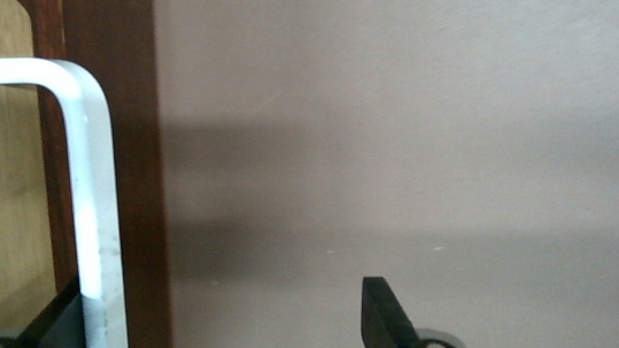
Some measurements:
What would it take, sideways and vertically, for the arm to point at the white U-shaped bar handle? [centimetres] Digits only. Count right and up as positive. (-4.0, 7.7)
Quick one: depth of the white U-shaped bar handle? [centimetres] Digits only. 12.5
